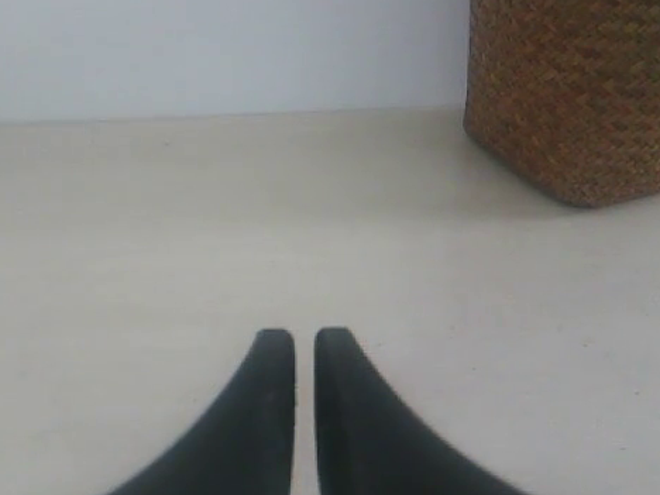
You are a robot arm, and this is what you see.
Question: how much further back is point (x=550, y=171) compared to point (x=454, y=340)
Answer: 121 mm

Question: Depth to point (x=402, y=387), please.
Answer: 378 mm

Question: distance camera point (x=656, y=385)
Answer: 380 mm

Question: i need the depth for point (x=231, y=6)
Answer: 633 mm

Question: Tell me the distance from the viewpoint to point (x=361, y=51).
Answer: 666 mm

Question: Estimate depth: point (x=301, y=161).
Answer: 603 mm

